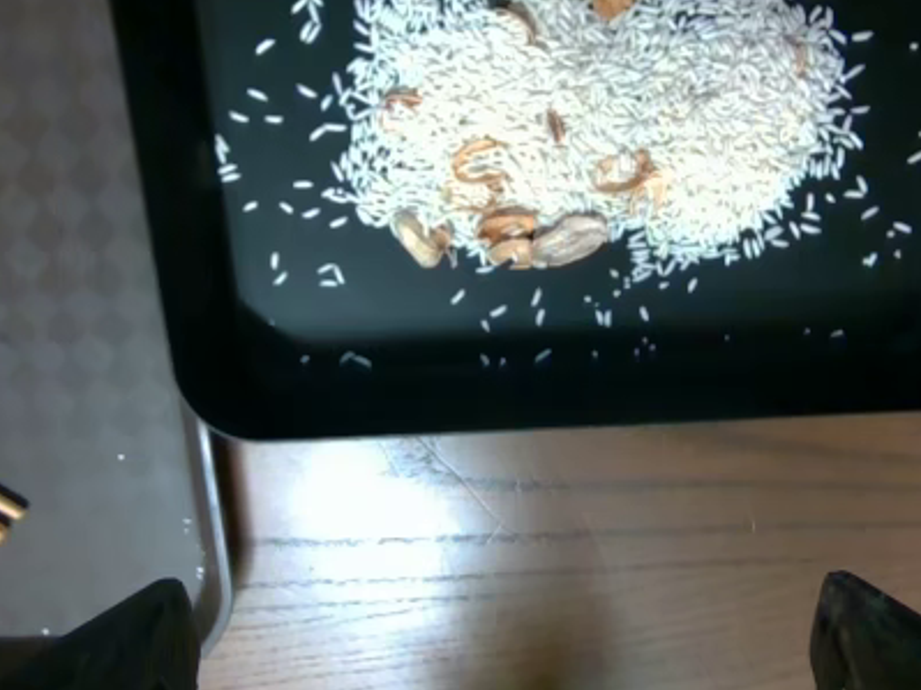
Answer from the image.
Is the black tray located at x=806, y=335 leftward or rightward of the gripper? right
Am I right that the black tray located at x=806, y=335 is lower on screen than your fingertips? nope
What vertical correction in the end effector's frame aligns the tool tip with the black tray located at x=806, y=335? down: 3.1 cm
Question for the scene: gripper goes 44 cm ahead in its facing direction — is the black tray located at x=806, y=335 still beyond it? nope
